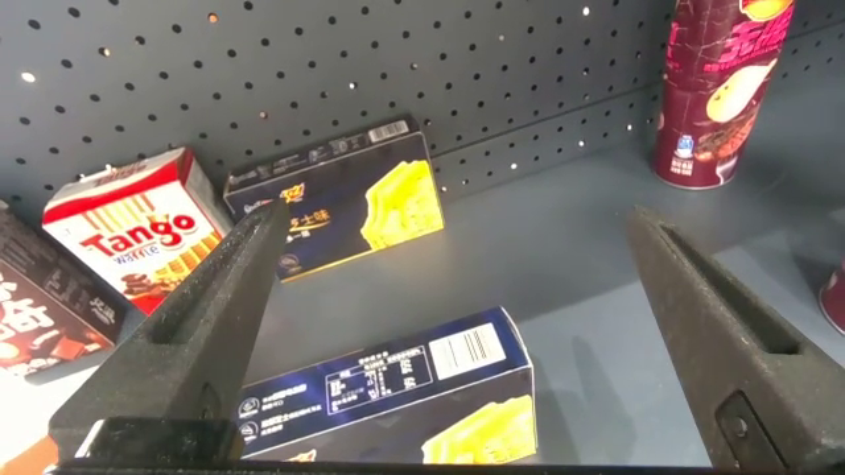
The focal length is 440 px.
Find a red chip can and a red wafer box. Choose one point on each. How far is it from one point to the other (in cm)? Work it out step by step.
Red chip can: pixel (729, 32), depth ~ 27.7 cm
Red wafer box: pixel (136, 218), depth ~ 28.6 cm
Gap across the image ~ 40.5 cm
Depth gap = 28.6 - 27.7 = 0.9 cm
Total distance = sqrt(gap across the image**2 + depth gap**2) = sqrt(40.5**2 + 0.9**2) = 40.5 cm
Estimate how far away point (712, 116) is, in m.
0.320
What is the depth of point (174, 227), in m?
0.299
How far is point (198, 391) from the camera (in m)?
0.069
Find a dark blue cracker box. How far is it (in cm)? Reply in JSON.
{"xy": [353, 184], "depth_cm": 33.4}
